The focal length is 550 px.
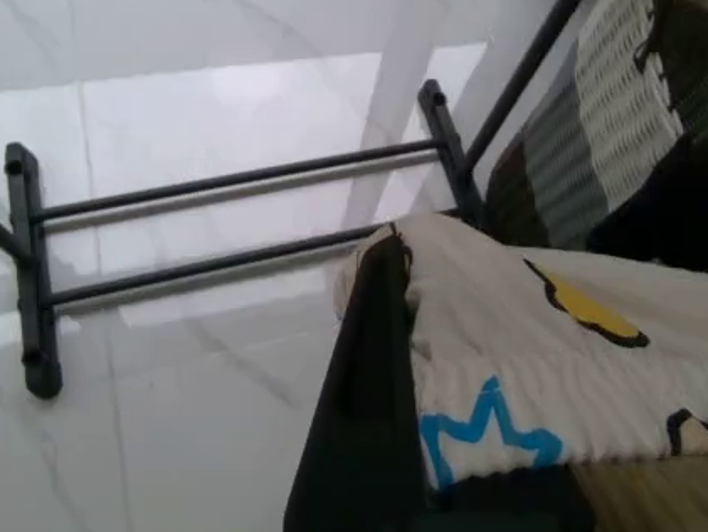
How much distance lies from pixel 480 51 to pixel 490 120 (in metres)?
0.40

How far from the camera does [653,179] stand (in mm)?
488

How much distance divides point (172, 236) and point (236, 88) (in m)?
0.32

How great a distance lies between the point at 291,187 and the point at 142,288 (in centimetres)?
30.1

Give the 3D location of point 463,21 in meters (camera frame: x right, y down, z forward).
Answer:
(0.234, -0.527, 1.167)

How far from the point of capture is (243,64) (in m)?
1.04

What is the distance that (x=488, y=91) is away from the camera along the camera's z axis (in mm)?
1108

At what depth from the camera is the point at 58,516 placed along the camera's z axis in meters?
0.73

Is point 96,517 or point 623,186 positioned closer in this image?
point 623,186

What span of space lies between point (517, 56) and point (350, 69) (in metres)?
0.37

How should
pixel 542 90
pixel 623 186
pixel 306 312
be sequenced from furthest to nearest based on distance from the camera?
pixel 542 90 → pixel 306 312 → pixel 623 186

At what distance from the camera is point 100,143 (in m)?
0.94

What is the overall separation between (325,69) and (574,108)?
0.54 m

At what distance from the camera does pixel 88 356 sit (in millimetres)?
812

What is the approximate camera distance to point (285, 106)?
1022 millimetres

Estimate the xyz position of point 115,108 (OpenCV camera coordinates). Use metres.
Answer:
(-0.428, -0.282, 0.972)

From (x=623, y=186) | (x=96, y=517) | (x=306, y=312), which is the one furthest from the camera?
(x=306, y=312)

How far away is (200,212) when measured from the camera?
0.92 meters

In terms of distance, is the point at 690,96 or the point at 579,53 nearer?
the point at 579,53

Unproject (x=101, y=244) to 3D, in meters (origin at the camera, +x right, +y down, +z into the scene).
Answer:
(-0.407, -0.034, 0.879)

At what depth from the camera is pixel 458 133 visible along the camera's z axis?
1057 millimetres

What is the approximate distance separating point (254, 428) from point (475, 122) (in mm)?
702

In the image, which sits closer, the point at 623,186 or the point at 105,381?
the point at 623,186
